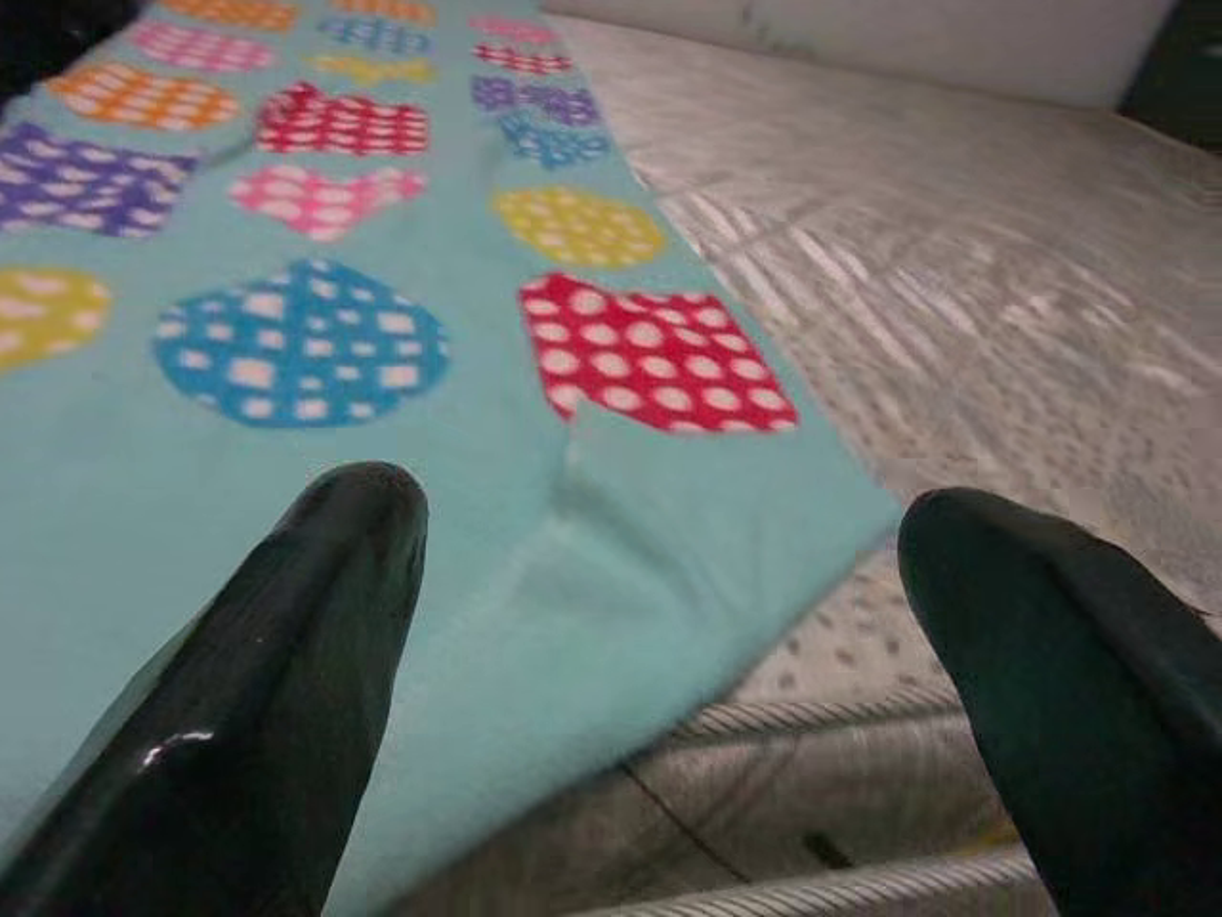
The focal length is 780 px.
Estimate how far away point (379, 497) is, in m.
0.090
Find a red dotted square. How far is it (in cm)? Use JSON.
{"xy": [669, 362], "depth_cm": 43.0}
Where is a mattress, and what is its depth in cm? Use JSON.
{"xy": [986, 277], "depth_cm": 66.1}
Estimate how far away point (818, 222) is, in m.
0.696
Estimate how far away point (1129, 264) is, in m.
0.772
